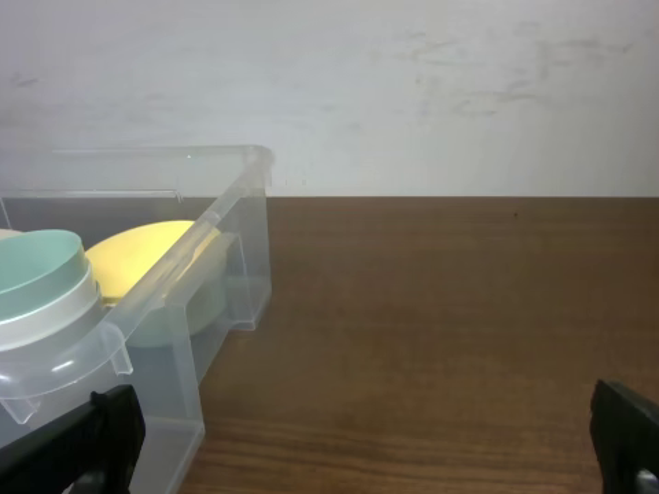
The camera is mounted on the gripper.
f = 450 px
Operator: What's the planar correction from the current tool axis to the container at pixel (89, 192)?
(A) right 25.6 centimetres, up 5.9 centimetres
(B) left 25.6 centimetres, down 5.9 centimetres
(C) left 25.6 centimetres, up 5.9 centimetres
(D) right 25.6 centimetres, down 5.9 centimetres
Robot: B
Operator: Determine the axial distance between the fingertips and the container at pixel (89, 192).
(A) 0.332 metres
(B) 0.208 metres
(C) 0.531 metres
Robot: A
